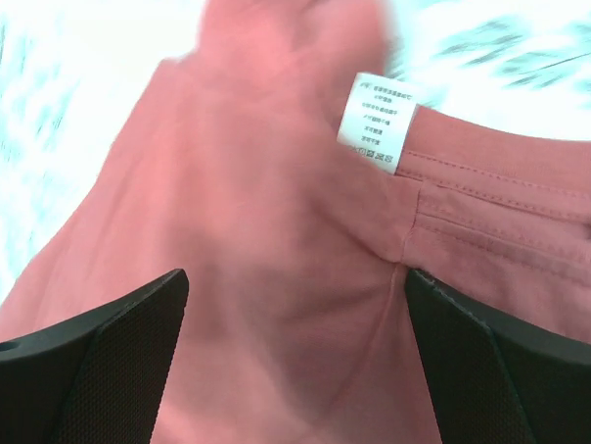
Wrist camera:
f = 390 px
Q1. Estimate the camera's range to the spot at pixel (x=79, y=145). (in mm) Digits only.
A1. 211

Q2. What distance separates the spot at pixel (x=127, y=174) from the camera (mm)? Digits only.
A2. 190

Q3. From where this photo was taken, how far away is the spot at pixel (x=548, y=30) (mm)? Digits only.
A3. 141

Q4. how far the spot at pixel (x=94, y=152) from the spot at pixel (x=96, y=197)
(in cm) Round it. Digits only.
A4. 3

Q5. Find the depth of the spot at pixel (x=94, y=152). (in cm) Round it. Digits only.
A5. 21

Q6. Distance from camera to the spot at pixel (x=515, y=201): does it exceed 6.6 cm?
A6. yes

